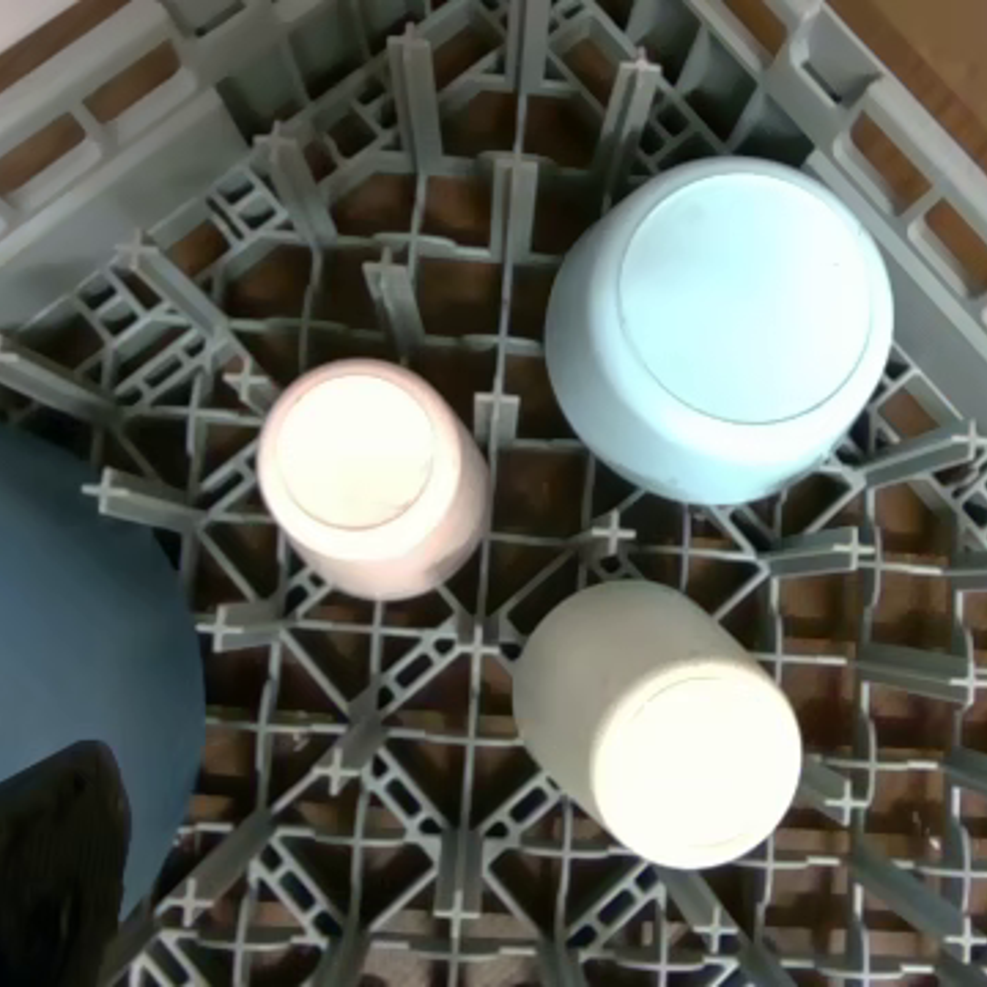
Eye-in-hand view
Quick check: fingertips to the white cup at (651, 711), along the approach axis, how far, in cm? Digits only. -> 11.1
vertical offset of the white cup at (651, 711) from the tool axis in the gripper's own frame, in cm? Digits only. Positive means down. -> 7.4
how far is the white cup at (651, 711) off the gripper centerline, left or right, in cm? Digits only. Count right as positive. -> 2.5
